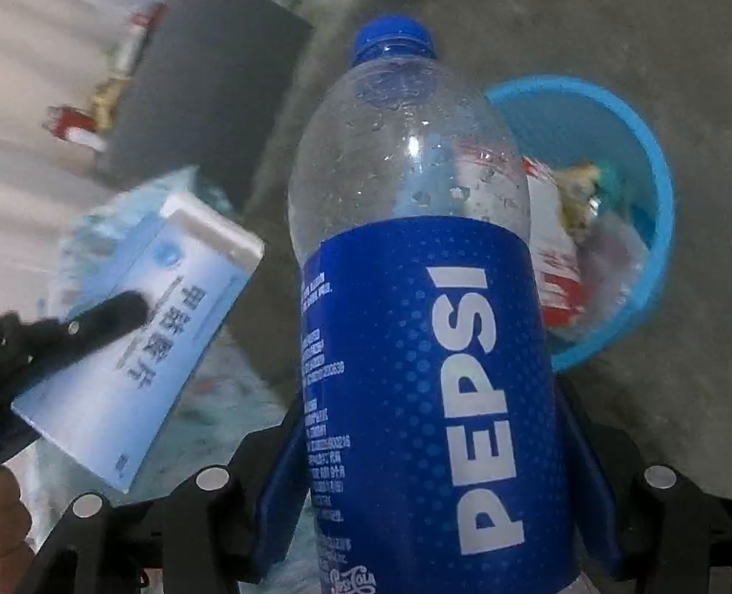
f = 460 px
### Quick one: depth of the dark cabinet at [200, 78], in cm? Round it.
~94 cm.

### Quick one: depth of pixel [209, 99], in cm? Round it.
~98 cm.

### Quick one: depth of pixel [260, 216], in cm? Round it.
~108 cm.

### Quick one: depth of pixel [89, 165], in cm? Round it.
~106 cm.

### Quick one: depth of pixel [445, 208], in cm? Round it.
~10 cm.

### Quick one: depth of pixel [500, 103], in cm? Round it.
~38 cm.

